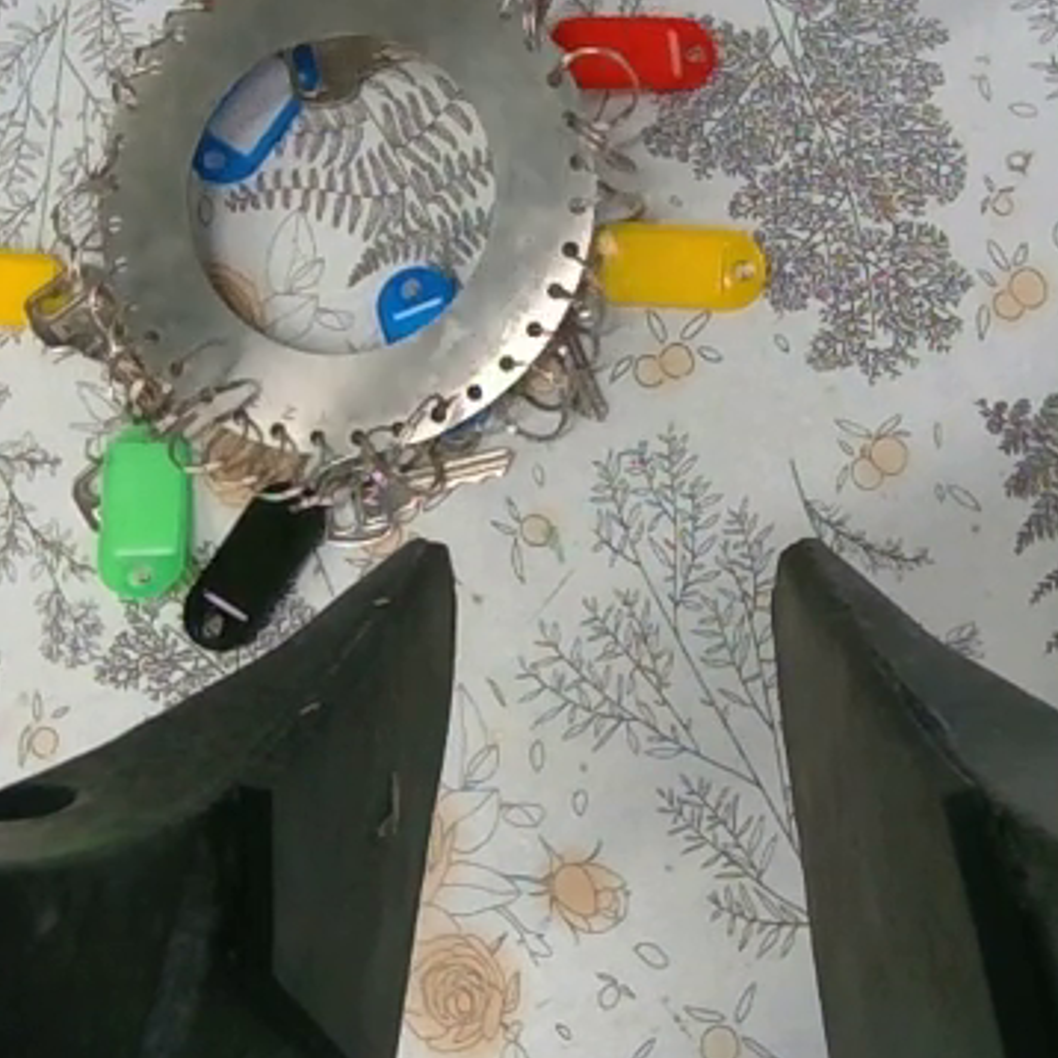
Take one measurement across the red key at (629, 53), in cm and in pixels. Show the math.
True size ≈ 4.1 cm
Endpoints: (571, 53), (716, 53)
Size in pixels = 716 − 571 = 145 px
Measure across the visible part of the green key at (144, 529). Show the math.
True size ≈ 4.5 cm
Endpoints: (144, 429), (144, 598)
Size in pixels = 598 − 429 = 169 px
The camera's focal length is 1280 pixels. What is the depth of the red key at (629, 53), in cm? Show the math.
Depth = focal length × true size ÷ size in pixels = 1280 × 4.1 ÷ 145 = 36.2 cm
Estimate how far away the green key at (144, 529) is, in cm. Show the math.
Depth = focal length × true size ÷ size in pixels = 1280 × 4.5 ÷ 169 = 34.1 cm
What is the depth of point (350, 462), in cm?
34.1
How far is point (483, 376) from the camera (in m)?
0.337
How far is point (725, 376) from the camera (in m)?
0.343
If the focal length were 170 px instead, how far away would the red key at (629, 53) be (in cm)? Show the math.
Depth = focal length × true size ÷ size in pixels = 170 × 4.1 ÷ 145 = 4.8 cm
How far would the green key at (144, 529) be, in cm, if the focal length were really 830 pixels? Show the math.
Depth = focal length × true size ÷ size in pixels = 830 × 4.5 ÷ 169 = 22.1 cm
